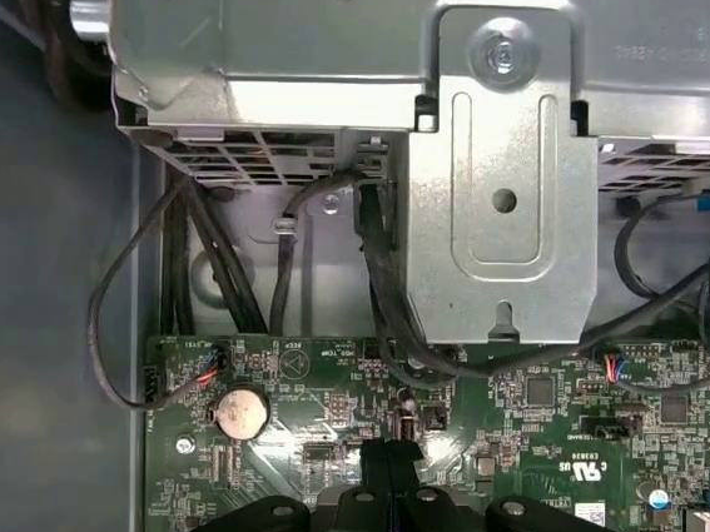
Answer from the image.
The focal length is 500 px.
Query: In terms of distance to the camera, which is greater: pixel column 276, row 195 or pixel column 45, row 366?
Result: Pixel column 276, row 195
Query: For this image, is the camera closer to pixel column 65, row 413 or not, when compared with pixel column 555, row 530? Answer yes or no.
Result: No
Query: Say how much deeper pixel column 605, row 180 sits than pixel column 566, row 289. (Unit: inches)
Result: 2.4 inches
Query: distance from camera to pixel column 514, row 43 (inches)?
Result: 4.9 inches
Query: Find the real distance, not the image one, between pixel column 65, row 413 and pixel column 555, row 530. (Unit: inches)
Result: 5.3 inches
